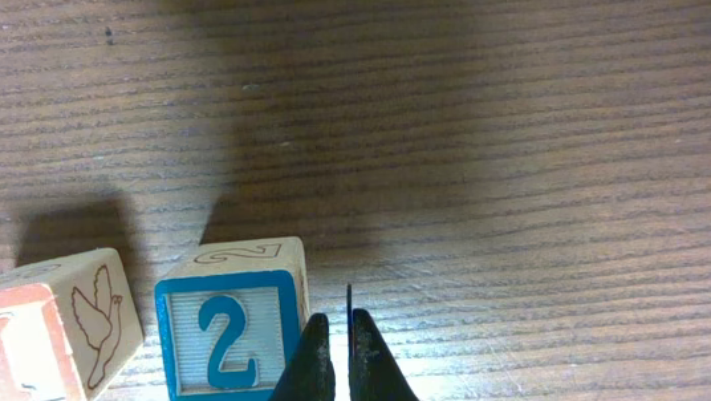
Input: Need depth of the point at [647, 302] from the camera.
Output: roughly 12.8 centimeters
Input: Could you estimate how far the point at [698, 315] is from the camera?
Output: roughly 12.9 centimeters
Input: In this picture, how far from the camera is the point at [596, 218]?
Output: roughly 12.3 centimeters
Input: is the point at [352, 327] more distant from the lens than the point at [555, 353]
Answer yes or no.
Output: no
